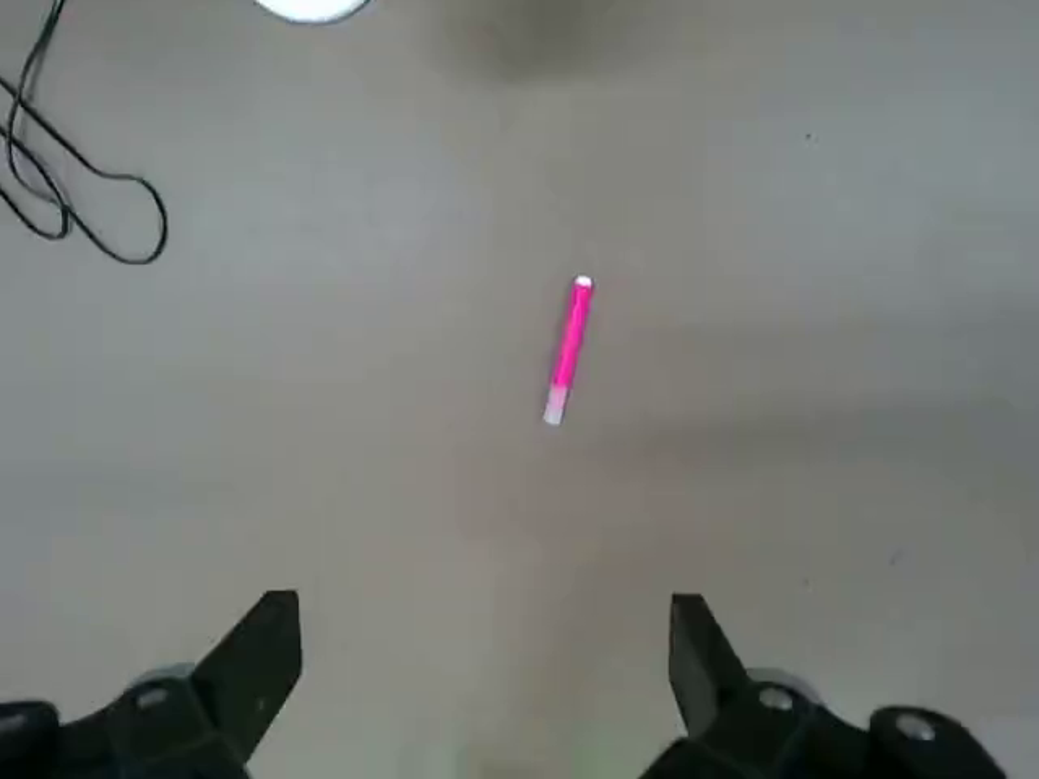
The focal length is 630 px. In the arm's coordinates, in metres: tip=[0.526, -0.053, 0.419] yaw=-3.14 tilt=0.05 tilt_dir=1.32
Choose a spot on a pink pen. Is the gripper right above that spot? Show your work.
Pink pen: at (582, 291)
Spot straight below the gripper: (526, 375)
Offset right in the image ≈ 0.049 m
Offset up in the image ≈ 0.075 m
Image right, in the arm's axes = (cos(yaw), sin(yaw)) = (cos(-3.14), sin(-3.14)) = (-1.000, -0.002)
Image up, in the arm's axes = (-sin(yaw), cos(yaw)) = (0.002, -1.000)
Move = offset right · image right + offset up · image up = 0.049 · (-1.000, -0.002) + 0.075 · (0.002, -1.000) = (-0.049, -0.075) m
Goal = tip + move = (0.526, -0.053) + (-0.049, -0.075) = (0.477, -0.128) m
Length of the move = √((-0.049)² + (-0.075)²) = 0.090 m
Lined up (within 0.02 m)? 0.090 ≥ 0.02, so no
